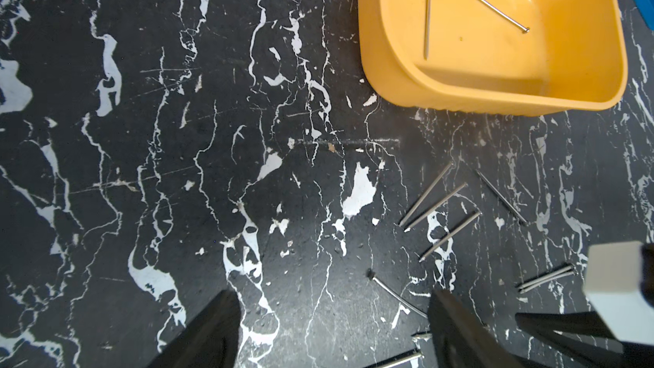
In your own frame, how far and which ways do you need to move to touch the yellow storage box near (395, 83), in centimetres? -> 4.1 to the right, 4.9 up, 12.1 forward
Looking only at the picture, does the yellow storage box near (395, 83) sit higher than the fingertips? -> yes
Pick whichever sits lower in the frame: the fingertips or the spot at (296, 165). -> the fingertips
